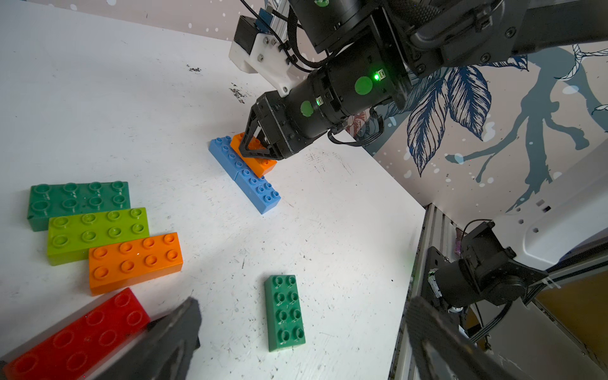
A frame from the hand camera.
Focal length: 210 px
<question>To bring the blue bricks at (245, 177) within the gripper's grasp, should the gripper travel toward the camera image's right side?</question>
<answer>no</answer>
<question>Is the gripper's horizontal pixel coordinate larger or smaller than the blue bricks at (245, 177)'s, when x is measured from the left edge of the camera image?</question>
<answer>larger</answer>
